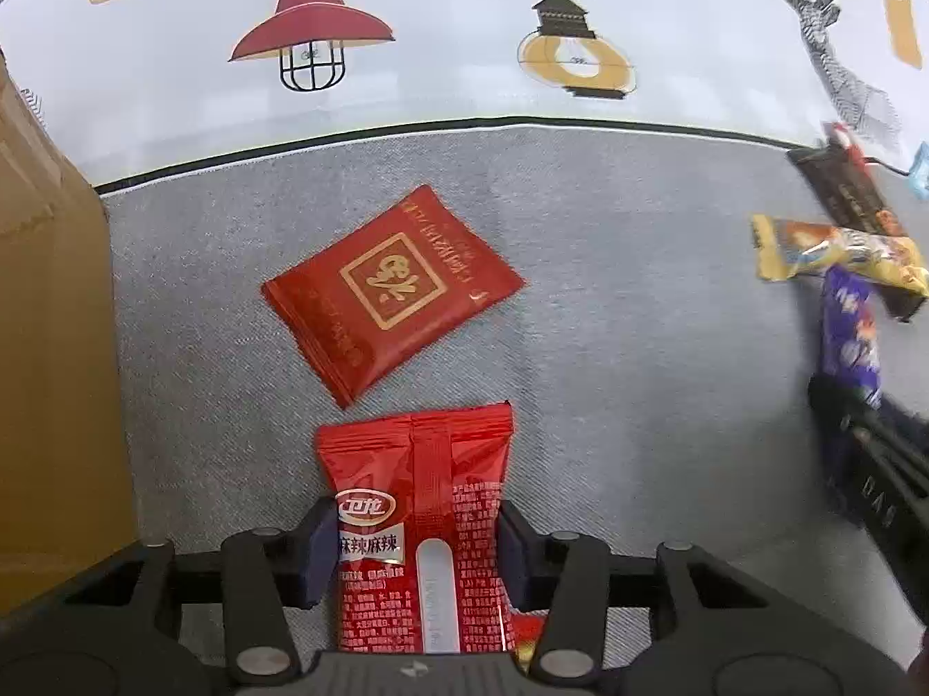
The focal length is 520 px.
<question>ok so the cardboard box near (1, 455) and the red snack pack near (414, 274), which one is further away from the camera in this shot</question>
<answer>The red snack pack</answer>
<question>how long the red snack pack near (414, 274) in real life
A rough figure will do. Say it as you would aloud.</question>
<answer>Eight centimetres</answer>
